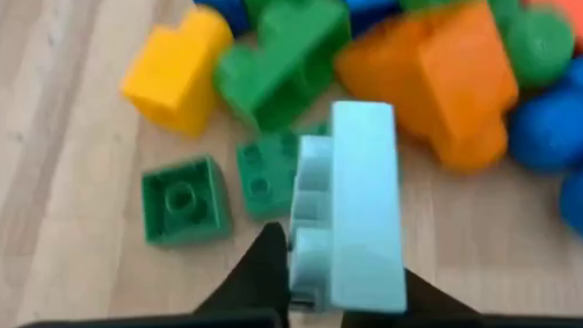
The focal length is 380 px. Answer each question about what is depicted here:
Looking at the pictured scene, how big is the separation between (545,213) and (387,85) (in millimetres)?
82

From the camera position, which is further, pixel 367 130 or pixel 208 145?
pixel 208 145

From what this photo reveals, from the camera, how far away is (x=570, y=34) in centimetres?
14.0

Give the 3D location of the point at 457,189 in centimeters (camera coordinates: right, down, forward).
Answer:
(7.0, 1.1, 16.3)

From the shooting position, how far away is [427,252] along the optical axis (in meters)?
0.15

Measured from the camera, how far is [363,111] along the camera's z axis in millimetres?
76

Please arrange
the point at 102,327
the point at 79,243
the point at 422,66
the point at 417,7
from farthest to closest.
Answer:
the point at 79,243 → the point at 417,7 → the point at 422,66 → the point at 102,327

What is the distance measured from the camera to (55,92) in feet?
0.72

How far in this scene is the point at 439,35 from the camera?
132 mm

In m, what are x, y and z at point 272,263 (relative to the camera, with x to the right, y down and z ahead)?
(-0.004, 0.021, 0.079)

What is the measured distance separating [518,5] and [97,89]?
20.9 cm

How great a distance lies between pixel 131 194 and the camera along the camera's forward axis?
18.6 centimetres

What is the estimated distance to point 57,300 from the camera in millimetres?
170

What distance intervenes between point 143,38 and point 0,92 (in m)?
0.10

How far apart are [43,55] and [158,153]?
0.381 ft

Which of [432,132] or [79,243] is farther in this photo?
[79,243]

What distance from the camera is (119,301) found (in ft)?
0.54

